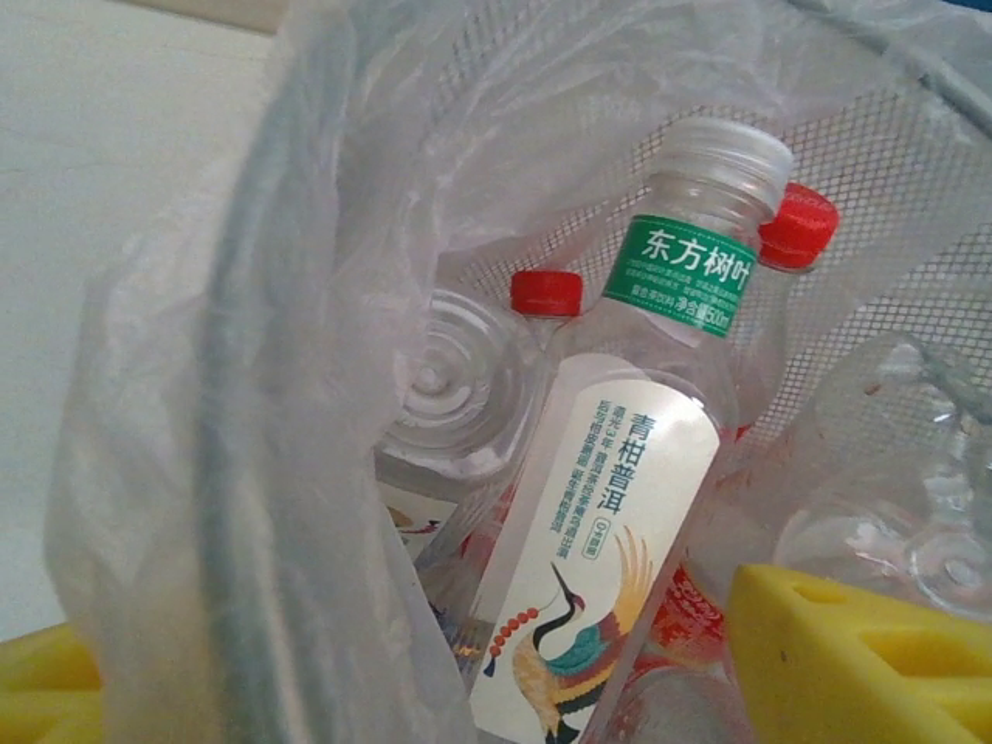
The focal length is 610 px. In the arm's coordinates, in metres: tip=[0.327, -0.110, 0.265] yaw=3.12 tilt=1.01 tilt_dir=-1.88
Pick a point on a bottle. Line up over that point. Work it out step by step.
Bottle: pixel (639, 414)
Where the gripper would land: (301, 669)
Gap right in the image ≈ 0.054 m
Gap up in the image ≈ 0.054 m
Image right, in the arm's axes = (cos(yaw), sin(yaw)) = (cos(3.12), sin(3.12)) = (-1.000, 0.022)
Image up, in the arm's axes = (-sin(yaw), cos(yaw)) = (-0.022, -1.000)
Move = gap right × image right + gap up × image up = 0.054 × (-1.000, 0.022) + 0.054 × (-0.022, -1.000) = (-0.055, -0.053) m
New position = tip + move = (0.327, -0.110) + (-0.055, -0.053) = (0.272, -0.163) m
Distance to move = √((-0.055)² + (-0.053)²) = 0.076 m
Lined up before moving (within 0.02 m)? 0.076 ≥ 0.02, so no
